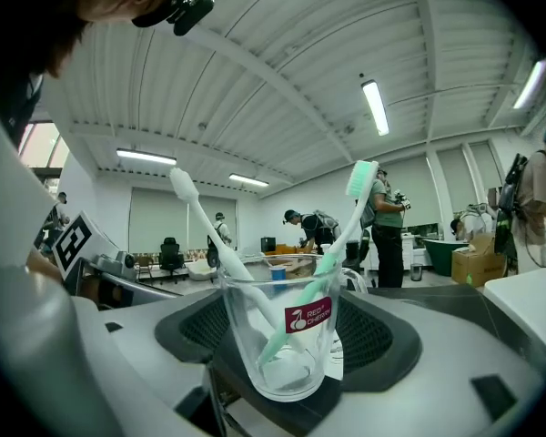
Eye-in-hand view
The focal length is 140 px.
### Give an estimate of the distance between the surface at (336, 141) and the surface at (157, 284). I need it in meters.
5.079 meters

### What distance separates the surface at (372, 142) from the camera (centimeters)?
249.0 centimeters

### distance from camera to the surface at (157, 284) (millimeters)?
2605 millimeters

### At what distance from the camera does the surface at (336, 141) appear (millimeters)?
2354 millimeters

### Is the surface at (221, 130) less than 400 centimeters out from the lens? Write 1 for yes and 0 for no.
1

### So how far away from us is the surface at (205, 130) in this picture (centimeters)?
211.0 centimeters

